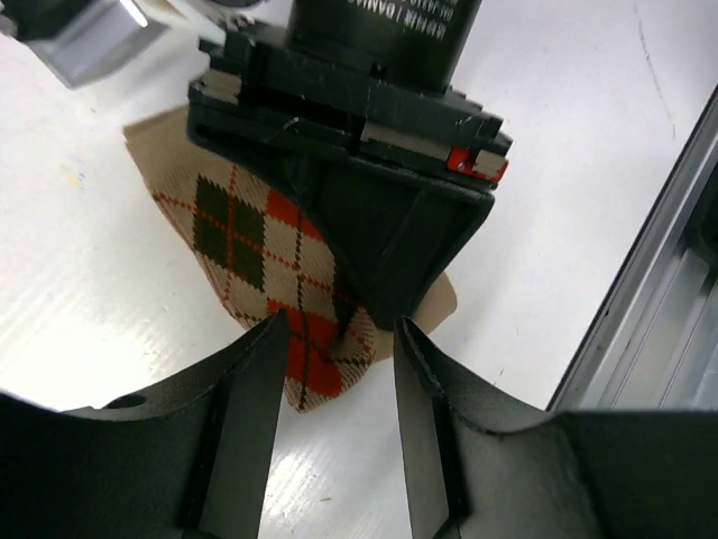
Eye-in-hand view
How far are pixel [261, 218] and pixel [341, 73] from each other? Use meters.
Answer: Approximately 0.103 m
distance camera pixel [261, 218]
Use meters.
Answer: Approximately 0.209 m
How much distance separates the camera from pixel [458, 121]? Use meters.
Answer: Approximately 0.128 m
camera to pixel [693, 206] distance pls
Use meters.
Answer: Approximately 0.292 m
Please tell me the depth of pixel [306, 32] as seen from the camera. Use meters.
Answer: Approximately 0.128 m
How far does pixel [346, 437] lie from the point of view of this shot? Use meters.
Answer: Approximately 0.211 m
